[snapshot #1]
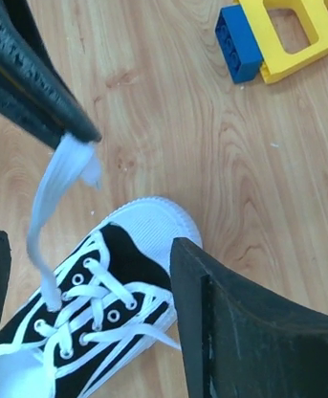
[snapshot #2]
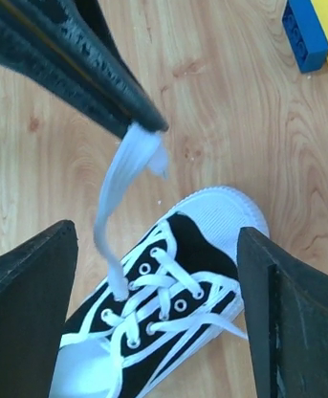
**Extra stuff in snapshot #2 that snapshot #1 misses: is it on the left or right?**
left

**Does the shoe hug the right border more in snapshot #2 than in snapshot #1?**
yes

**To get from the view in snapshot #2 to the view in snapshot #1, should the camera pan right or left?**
right

